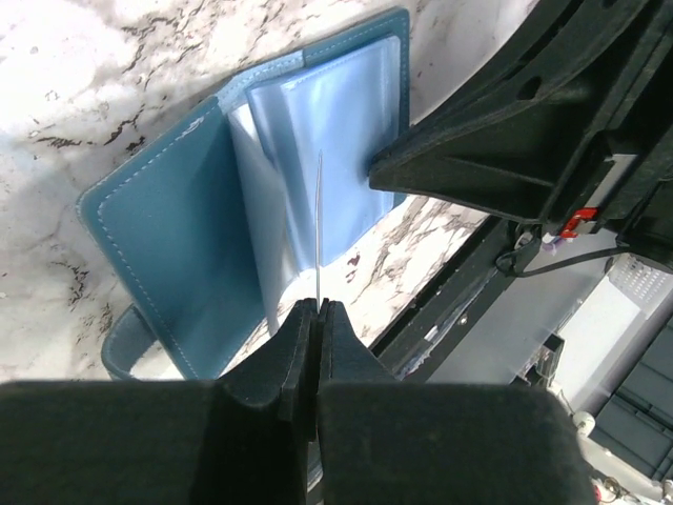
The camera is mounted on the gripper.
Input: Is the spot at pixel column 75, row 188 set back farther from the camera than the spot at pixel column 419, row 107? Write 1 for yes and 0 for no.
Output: 0
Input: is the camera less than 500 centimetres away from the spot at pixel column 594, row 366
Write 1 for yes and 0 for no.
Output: 1
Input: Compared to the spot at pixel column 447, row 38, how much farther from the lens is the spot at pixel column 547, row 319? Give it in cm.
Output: 50.5
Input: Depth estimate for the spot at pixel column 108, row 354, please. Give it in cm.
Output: 13.5
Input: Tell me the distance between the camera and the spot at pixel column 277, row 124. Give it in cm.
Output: 15.3
